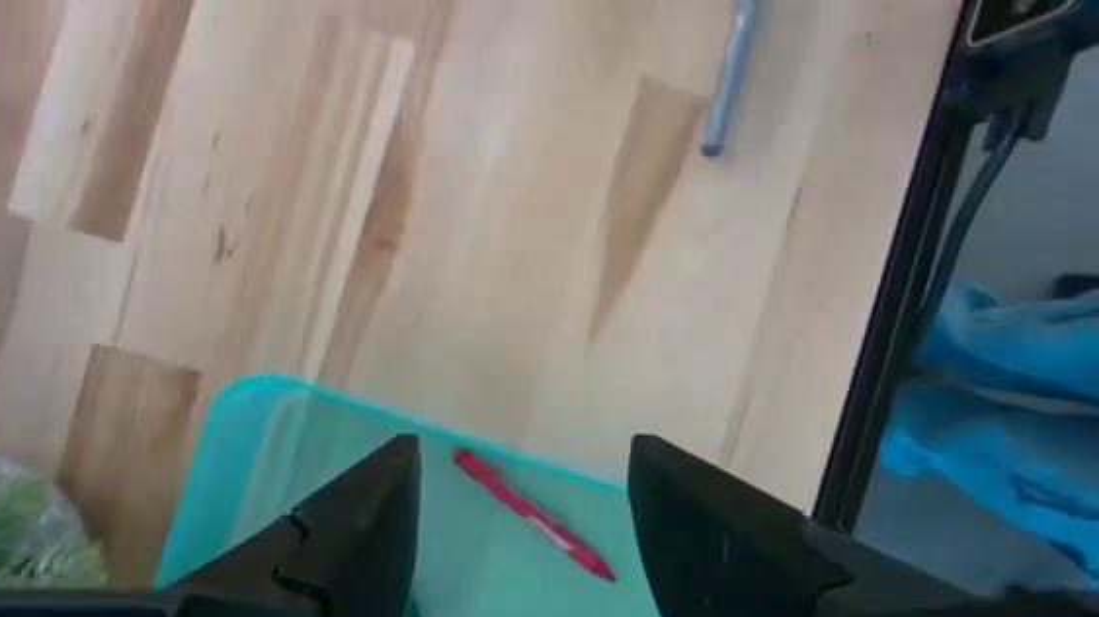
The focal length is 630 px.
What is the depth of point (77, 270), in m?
0.25
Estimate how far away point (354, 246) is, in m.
0.26
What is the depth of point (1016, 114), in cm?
25.9
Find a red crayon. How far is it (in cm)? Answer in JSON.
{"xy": [533, 516], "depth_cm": 26.8}
